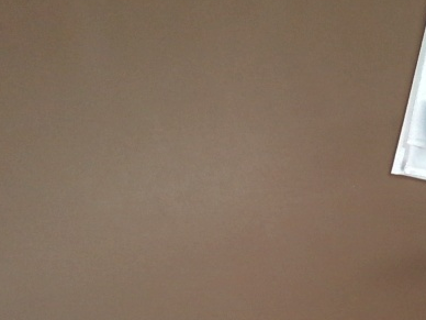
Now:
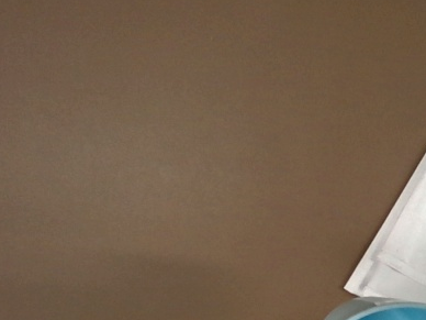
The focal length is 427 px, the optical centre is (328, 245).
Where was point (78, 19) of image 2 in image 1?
[165, 57]
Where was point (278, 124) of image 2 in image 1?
[311, 78]
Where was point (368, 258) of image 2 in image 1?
[401, 147]
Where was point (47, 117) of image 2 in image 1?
[167, 127]
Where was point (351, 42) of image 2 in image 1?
[341, 2]
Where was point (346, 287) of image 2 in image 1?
[392, 172]
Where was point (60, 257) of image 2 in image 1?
[204, 214]
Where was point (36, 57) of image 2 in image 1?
[149, 92]
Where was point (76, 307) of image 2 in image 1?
[223, 242]
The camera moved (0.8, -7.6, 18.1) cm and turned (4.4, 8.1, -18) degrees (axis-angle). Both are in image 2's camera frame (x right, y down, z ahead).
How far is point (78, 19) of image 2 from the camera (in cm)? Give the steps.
Match in image 1: (165, 57)
Lens distortion: small
Corrected for the turn = (165, 57) rotated by (-4.4, -8.1, 18) degrees = (164, 35)
Shift in x = 164 - 78 = 86 px
Pixels from centre = 164 - 328 = -164 px
Depth = (focal length * move right - pixels from centre * move ahead) / shift = (427 * 0.8 - (-164) * 18.1) / 86 = (341.6 - (-2968.4)) / 86 = 3310 / 86 = 38.5 cm
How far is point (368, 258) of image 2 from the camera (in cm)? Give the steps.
Match in image 1: (401, 147)
Lens distortion: small
Corrected for the turn = (401, 147) rotated by (-4.4, -8.1, 18) degrees = (361, 199)
Shift in y = 199 - 258 = -59 px
Pixels from centre = 199 - 245 = -46 px
Depth = (focal length * move down - pixels from centre * move ahead) / shift = (427 * (-7.6) - (-46) * 18.1) / (-59) = (-3245.2 - (-832.6)) / (-59) = -2412.6 / (-59) = 40.9 cm
